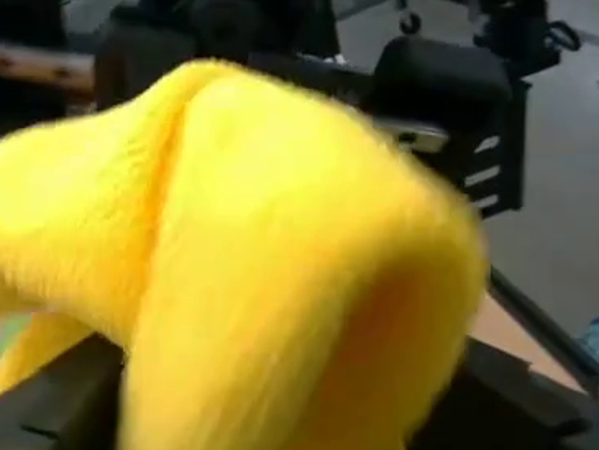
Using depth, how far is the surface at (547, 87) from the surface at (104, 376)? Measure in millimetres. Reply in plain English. The distance from the surface at (547, 87) to the surface at (104, 376) is 2838 mm.
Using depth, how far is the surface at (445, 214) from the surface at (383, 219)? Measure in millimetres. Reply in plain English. The distance from the surface at (445, 214) to the surface at (383, 219) is 8 mm.
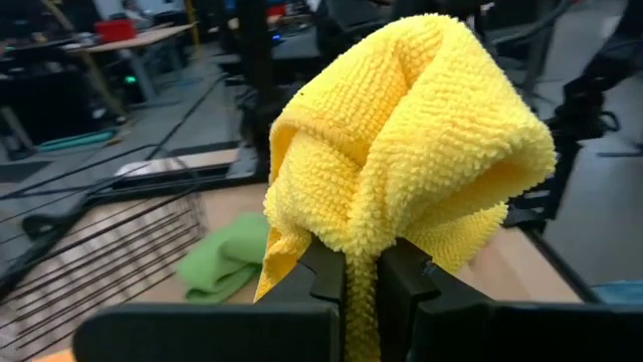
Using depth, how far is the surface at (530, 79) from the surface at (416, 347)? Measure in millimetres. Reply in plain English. The distance from the surface at (530, 79) to the surface at (416, 347) is 3354 mm.
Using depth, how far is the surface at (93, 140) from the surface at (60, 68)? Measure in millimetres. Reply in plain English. The distance from the surface at (93, 140) to the surface at (60, 68) is 859 mm.
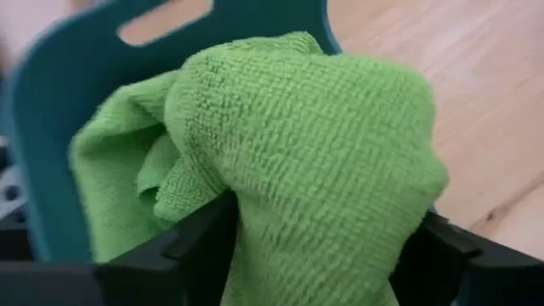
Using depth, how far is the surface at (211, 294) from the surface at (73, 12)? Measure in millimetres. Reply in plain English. The distance from the surface at (211, 294) to the surface at (73, 12) is 215 mm.
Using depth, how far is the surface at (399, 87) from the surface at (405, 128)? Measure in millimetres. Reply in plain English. The distance from the surface at (399, 87) to the surface at (405, 128) is 11 mm.
